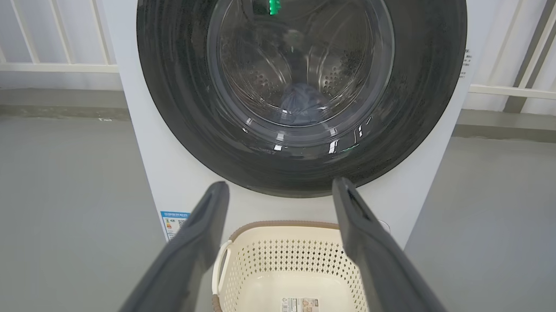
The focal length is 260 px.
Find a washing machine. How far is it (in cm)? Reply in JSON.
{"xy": [297, 56], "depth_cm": 44.3}
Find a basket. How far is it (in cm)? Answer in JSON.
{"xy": [287, 284], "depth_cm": 56.8}
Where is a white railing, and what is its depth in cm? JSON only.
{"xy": [67, 66], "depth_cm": 110.2}
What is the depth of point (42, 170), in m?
0.865
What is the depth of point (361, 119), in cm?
46.2
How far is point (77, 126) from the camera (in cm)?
115.8
